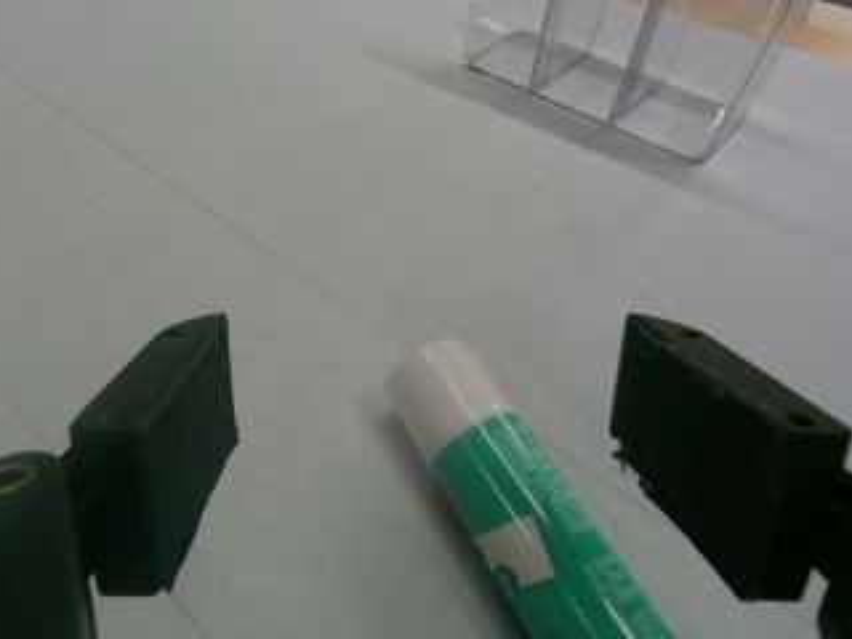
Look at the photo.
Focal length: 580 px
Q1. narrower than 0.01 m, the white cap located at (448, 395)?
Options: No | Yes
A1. No

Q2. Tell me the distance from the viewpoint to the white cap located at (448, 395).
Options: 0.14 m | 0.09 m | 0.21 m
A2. 0.14 m

